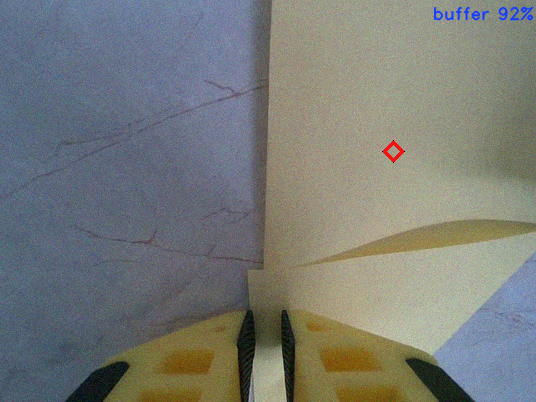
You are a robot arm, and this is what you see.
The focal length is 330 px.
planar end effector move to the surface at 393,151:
Right by 3.7 cm / up by 4.4 cm
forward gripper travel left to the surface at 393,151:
2.4 cm
